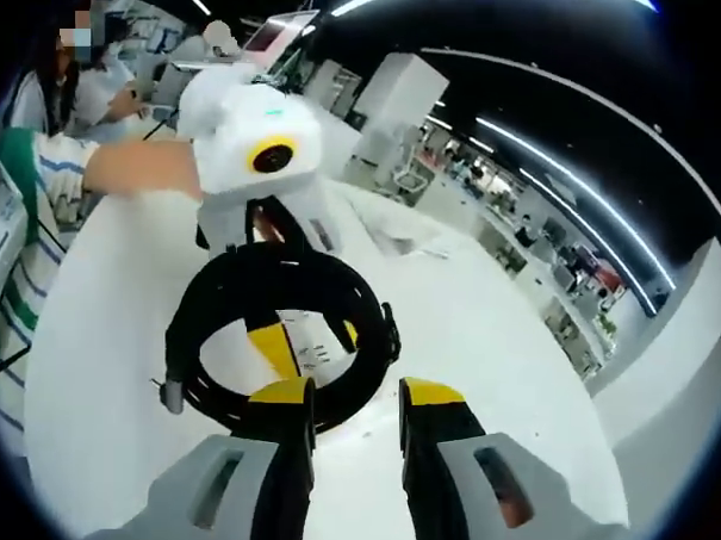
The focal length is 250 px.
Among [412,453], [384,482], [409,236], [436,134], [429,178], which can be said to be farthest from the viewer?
[436,134]

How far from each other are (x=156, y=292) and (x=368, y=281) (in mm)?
279

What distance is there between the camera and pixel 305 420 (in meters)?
0.071

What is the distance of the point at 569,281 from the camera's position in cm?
298.0

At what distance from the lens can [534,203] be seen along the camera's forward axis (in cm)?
426.4

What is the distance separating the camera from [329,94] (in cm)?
427.2

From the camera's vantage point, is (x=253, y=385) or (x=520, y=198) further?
(x=520, y=198)

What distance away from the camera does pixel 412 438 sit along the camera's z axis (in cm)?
6.8

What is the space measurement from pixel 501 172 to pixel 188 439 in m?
5.808

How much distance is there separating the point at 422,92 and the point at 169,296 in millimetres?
5027

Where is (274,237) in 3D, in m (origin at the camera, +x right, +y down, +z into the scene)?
(-0.070, -0.026, 0.196)

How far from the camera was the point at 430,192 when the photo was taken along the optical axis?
9.377 ft

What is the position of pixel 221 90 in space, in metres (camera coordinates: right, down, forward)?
(-0.072, -0.093, 0.091)

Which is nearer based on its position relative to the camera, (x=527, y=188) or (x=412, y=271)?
(x=412, y=271)

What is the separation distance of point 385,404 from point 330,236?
0.555ft

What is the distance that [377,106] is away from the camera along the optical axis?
3.841 meters

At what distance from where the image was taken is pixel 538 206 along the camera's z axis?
13.889 ft
